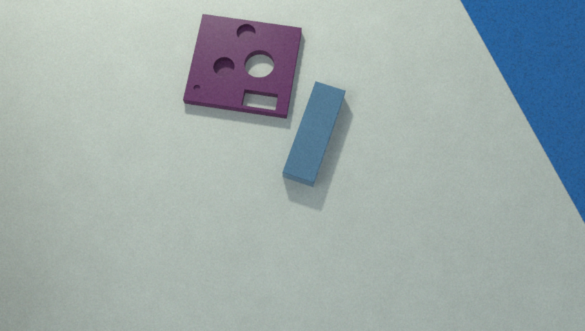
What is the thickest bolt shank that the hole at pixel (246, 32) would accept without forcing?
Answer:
1 inch
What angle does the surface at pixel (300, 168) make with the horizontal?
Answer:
0 degrees
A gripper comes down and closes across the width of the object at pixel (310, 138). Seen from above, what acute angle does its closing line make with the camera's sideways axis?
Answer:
20 degrees
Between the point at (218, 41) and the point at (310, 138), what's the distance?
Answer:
8 inches
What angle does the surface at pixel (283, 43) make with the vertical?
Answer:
90 degrees
